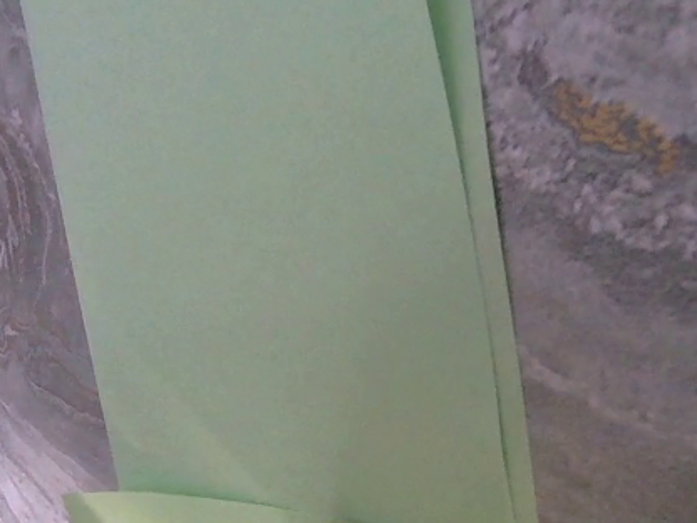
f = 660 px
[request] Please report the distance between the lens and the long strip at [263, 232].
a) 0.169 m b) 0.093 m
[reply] b
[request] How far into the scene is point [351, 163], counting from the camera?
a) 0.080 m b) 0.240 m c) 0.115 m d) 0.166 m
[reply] a
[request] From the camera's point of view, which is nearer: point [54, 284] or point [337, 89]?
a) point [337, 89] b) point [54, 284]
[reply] a
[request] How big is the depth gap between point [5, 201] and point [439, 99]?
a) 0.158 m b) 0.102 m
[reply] b
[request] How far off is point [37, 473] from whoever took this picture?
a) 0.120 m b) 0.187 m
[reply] b
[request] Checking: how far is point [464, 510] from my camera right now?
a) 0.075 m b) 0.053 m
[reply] a
